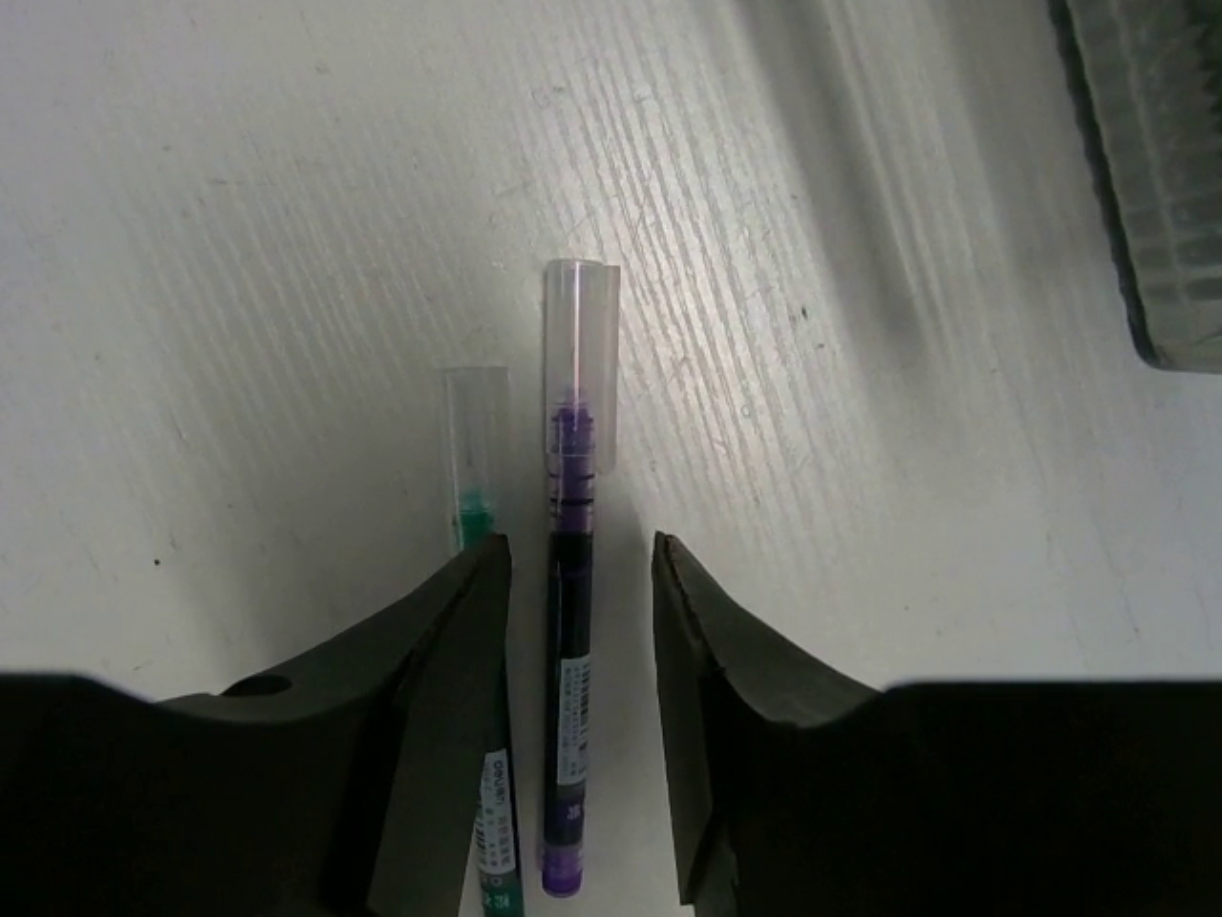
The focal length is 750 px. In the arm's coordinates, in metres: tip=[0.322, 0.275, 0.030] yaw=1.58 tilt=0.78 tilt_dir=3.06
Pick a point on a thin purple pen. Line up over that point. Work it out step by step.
Thin purple pen: pixel (573, 650)
Where the gripper would land: (577, 542)
Offset right in the picture ≈ -0.001 m
Offset up in the picture ≈ -0.024 m
Picture right, in the arm's axes = (cos(yaw), sin(yaw)) = (cos(1.58), sin(1.58)) = (-0.009, 1.000)
Picture up, in the arm's axes = (-sin(yaw), cos(yaw)) = (-1.000, -0.009)
Move = offset right × picture right + offset up × picture up = -0.001 × (-0.009, 1.000) + (-0.024) × (-1.000, -0.009) = (0.024, -0.001) m
New position = tip + move = (0.322, 0.275) + (0.024, -0.001) = (0.346, 0.274) m
Distance to move = √(0.024² + (-0.001)²) = 0.024 m
Lined up before moving (within 0.02 m)? 0.024 ≥ 0.02, so no
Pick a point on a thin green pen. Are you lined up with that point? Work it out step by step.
Thin green pen: pixel (474, 501)
Where the gripper would land: (577, 542)
Offset right in the picture ≈ -0.022 m
Offset up in the picture ≈ 0.008 m
Picture right, in the arm's axes = (cos(yaw), sin(yaw)) = (cos(1.58), sin(1.58)) = (-0.009, 1.000)
Picture up, in the arm's axes = (-sin(yaw), cos(yaw)) = (-1.000, -0.009)
Move = offset right × picture right + offset up × picture up = -0.022 × (-0.009, 1.000) + 0.008 × (-1.000, -0.009) = (-0.008, -0.022) m
New position = tip + move = (0.322, 0.275) + (-0.008, -0.022) = (0.314, 0.253) m
Distance to move = √((-0.008)² + (-0.022)²) = 0.023 m
Lined up (within 0.02 m)? 0.023 ≥ 0.02, so no
